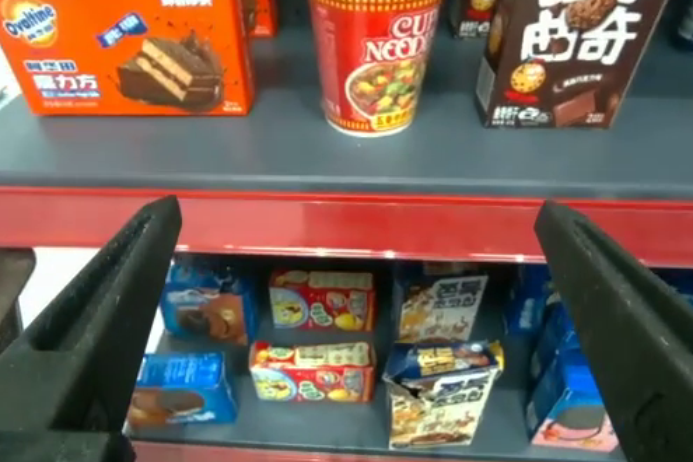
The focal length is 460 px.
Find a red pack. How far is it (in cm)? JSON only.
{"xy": [319, 298], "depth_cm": 68.9}
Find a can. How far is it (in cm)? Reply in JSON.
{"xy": [373, 16], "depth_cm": 26.1}
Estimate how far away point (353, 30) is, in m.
0.271
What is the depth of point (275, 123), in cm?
34.8
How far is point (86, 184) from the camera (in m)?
0.310
